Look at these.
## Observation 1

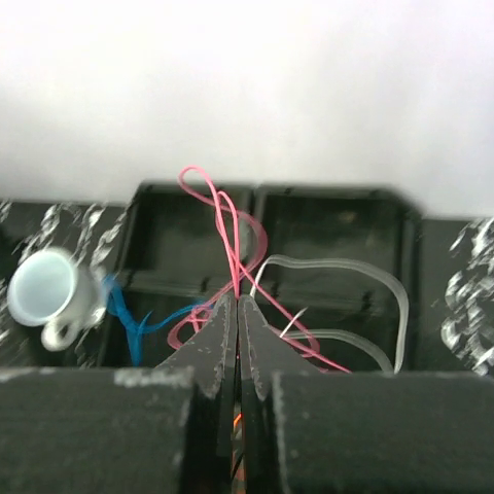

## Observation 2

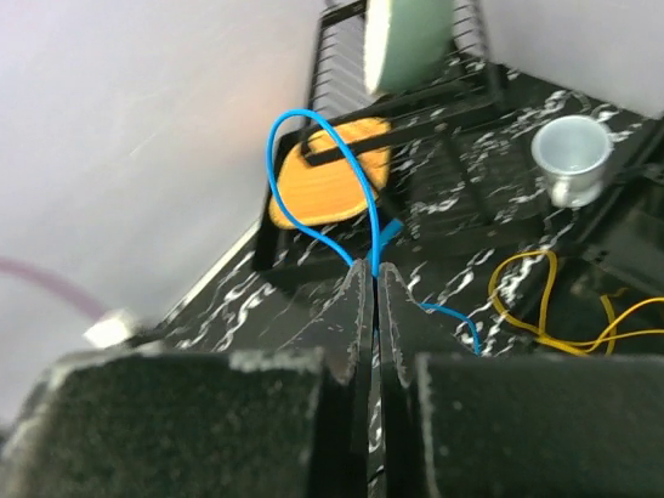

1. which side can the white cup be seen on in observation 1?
left
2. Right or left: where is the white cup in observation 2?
right
